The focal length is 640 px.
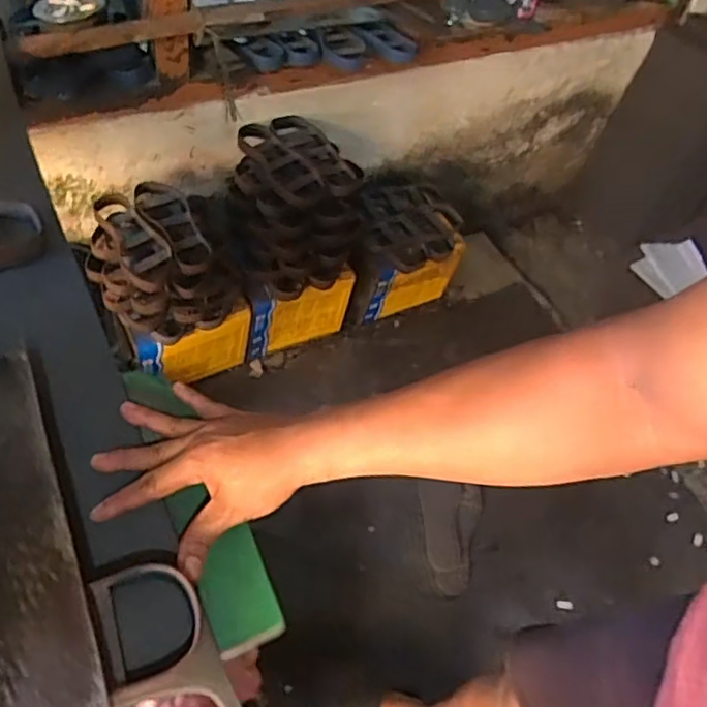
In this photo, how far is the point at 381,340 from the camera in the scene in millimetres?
1646

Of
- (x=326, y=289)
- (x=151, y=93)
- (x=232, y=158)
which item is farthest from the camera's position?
(x=326, y=289)

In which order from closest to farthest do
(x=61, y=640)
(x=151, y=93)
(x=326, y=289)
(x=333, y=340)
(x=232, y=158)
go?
(x=61, y=640) → (x=151, y=93) → (x=232, y=158) → (x=326, y=289) → (x=333, y=340)

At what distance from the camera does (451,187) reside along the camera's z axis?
1.73 m

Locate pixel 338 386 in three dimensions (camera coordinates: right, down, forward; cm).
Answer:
(-4.2, 7.5, 160.5)

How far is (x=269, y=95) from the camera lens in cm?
119.2

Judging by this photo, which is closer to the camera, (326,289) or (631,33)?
(326,289)

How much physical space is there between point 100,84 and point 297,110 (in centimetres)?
40.5

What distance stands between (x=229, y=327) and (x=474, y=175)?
0.83 m

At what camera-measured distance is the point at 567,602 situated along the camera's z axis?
1359 mm

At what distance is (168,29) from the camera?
0.98m

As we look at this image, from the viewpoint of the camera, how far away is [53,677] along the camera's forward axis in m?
0.38

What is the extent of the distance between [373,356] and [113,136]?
2.693ft

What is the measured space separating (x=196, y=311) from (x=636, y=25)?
1.32m

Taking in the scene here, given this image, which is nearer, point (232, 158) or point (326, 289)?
point (232, 158)

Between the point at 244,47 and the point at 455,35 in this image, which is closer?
the point at 244,47

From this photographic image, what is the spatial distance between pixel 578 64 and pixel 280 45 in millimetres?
863

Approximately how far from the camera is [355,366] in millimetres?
1615

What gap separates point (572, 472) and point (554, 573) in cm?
103.6

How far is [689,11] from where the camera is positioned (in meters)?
1.70

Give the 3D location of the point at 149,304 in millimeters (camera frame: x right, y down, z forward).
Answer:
(-375, -90, 1136)

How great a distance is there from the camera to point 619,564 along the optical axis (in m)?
1.37

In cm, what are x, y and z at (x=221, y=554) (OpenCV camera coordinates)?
(-10.6, 15.7, 52.2)
